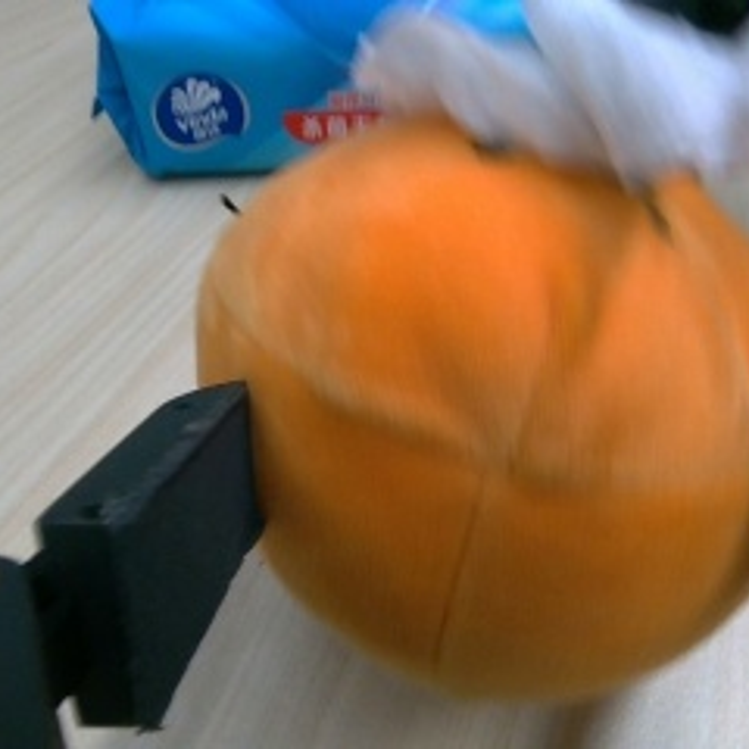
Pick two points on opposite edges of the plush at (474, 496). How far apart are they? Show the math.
Physical size ≈ 6.9 cm
Edge pixels: (433, 682), (548, 167)
Size in the image = √((548 - 433)² + (682 - 167)²) = 528 px
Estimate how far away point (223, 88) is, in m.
0.254
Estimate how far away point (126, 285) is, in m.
0.241
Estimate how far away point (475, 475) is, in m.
0.079
